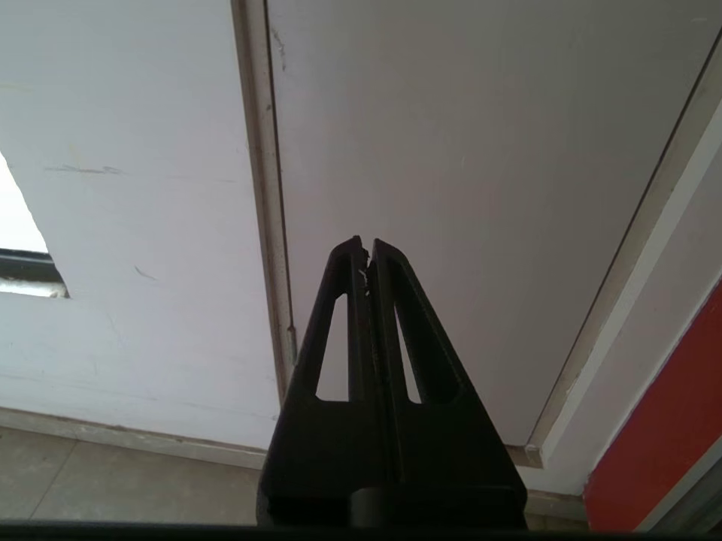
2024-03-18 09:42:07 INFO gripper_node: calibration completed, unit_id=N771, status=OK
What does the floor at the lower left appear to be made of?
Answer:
Beige tiles
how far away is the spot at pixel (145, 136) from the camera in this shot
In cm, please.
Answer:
66.9
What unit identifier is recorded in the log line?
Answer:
The recorded unit identifier is N771.
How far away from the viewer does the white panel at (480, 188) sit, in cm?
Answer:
70.8
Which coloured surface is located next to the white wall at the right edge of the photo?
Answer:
A red surface is next to the white wall at the right edge.
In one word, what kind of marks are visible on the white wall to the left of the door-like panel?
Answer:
Scuffs
